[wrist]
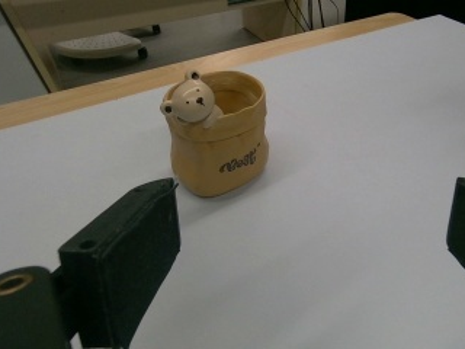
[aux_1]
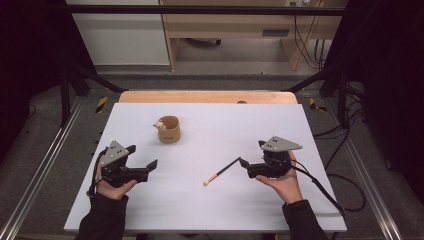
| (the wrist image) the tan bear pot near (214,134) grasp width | 7.3 cm |
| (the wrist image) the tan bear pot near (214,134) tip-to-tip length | 10.2 cm |
